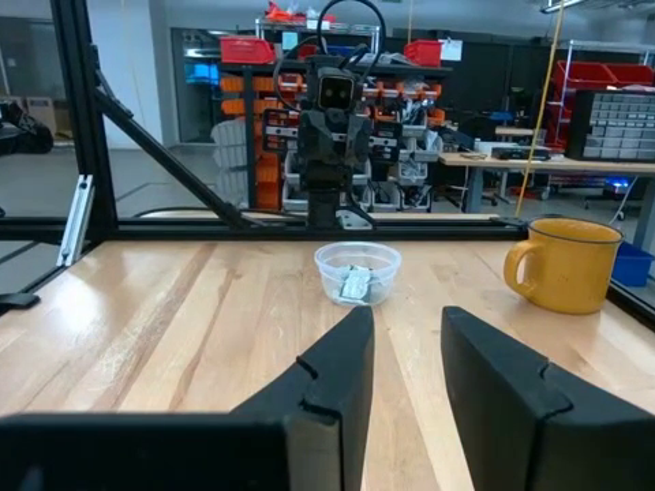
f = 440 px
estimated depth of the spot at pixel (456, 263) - 26 in
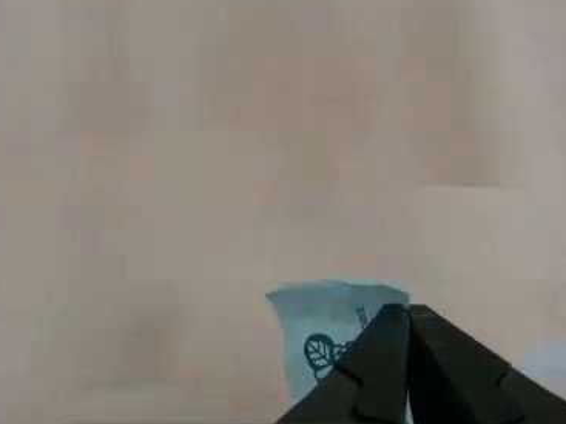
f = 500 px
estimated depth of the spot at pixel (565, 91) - 10 in
